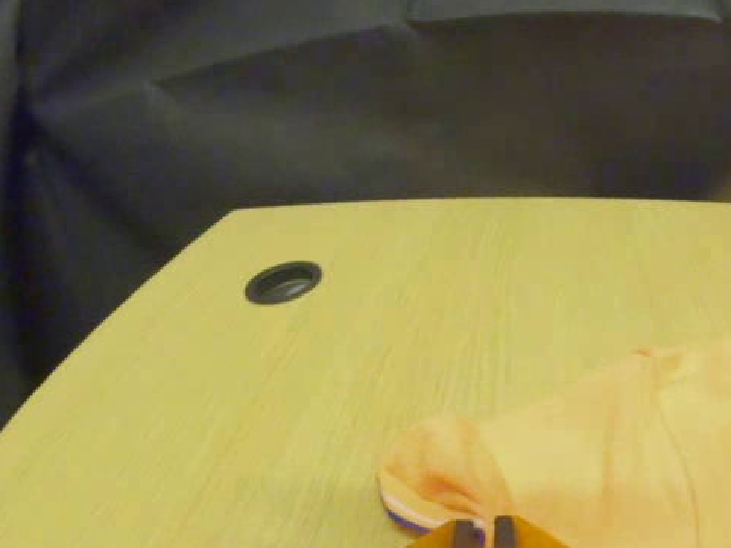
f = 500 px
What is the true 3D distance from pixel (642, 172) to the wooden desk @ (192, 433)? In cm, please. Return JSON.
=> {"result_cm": 40.3}
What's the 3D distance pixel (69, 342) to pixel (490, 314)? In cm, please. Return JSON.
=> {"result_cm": 75.9}
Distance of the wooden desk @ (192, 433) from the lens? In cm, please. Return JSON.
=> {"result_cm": 21.9}
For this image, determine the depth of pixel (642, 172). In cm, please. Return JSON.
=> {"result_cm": 36.5}
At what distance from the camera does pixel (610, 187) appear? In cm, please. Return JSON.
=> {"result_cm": 38.4}
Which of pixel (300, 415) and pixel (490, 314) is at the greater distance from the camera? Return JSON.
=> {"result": "pixel (490, 314)"}
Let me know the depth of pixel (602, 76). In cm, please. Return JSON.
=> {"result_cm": 33.6}
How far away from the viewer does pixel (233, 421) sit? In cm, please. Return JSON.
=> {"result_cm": 22.1}
